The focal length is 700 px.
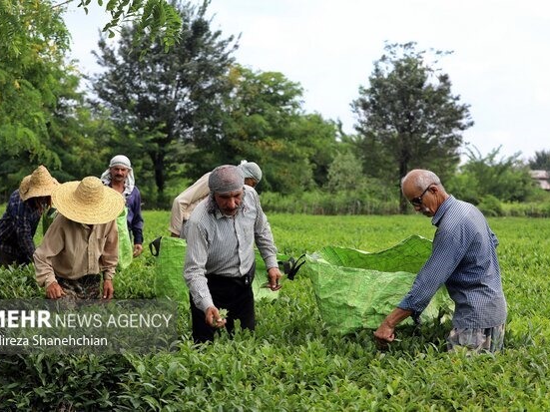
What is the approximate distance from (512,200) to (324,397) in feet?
128

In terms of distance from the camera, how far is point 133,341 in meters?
4.21

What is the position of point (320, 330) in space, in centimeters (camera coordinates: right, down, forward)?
(29, 79, 443)

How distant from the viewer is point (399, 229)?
62.2 ft

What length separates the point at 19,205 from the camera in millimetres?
5656

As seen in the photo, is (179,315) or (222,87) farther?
(222,87)

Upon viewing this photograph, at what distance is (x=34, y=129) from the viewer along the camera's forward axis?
49.2 feet

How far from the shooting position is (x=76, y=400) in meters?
4.14

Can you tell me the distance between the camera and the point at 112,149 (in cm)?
3274

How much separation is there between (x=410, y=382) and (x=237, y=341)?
114 centimetres

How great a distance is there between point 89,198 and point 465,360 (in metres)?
2.66

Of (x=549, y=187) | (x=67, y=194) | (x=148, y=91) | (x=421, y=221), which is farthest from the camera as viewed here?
(x=549, y=187)

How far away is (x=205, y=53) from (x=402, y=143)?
10536mm

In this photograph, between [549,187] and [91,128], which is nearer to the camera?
[91,128]

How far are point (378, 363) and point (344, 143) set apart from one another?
4745 cm

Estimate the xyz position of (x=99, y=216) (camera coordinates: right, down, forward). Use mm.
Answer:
(-1188, 74, 4719)

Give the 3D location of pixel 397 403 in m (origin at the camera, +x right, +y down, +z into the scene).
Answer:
(0.56, 0.91, 3.23)

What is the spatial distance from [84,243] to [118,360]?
1.05m

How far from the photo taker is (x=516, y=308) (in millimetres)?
6468

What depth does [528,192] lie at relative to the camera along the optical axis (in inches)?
1612

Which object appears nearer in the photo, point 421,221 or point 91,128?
point 421,221

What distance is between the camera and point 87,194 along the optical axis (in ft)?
15.6

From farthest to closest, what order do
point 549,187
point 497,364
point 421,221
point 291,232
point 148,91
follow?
point 549,187, point 148,91, point 421,221, point 291,232, point 497,364
